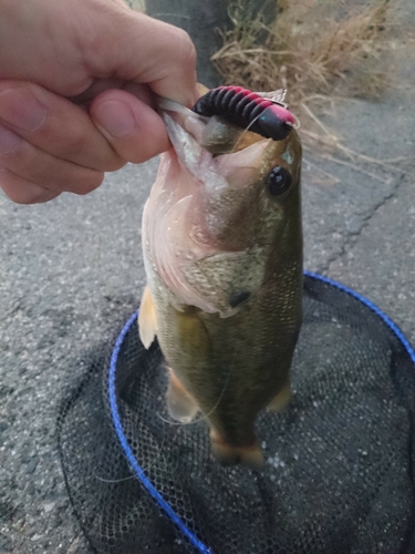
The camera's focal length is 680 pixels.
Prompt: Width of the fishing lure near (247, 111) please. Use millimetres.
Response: 19

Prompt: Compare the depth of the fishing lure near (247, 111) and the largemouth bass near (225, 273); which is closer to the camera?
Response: fishing lure

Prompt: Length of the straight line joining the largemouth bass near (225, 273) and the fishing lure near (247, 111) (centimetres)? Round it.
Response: 13

